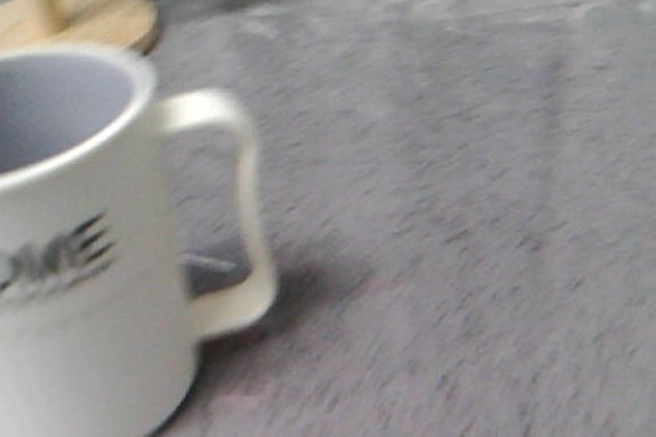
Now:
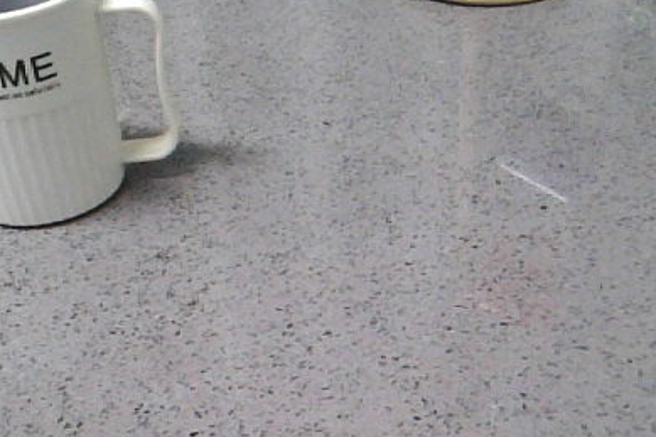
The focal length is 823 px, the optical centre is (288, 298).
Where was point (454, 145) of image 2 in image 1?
hidden
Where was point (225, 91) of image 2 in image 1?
out of view
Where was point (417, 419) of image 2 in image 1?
out of view
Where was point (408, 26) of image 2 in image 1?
out of view
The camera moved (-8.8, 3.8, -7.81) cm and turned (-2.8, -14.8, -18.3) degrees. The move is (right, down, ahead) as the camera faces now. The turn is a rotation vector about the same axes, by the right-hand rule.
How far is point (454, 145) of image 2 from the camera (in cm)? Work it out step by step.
In image 1: hidden, so can't triangulate
Depth by eye ≈ 39.6 cm
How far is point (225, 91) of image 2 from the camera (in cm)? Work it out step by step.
In image 1: out of view, so can't triangulate
Depth by eye ≈ 45.4 cm
